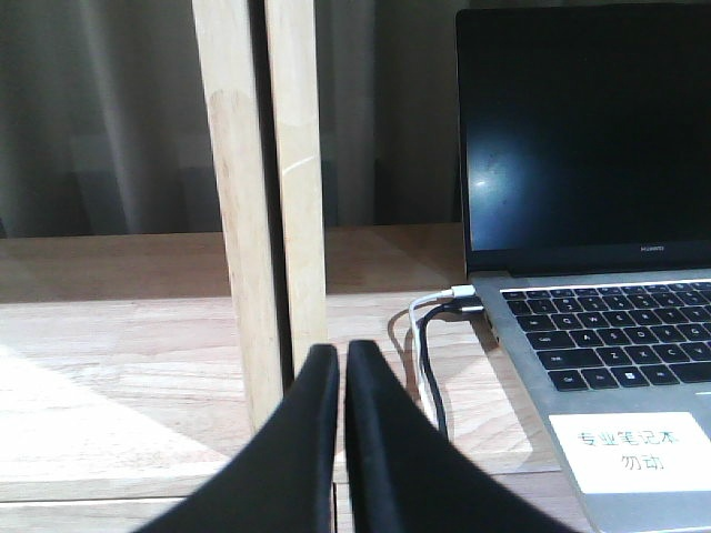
1. how far do I still have to push forward to be even with the laptop
[inches]
~13.9 in.
2. In the wrist view, how should the gripper be shifted to sit in line with the laptop in inches?
7.9 in to the right / 0.6 in up.
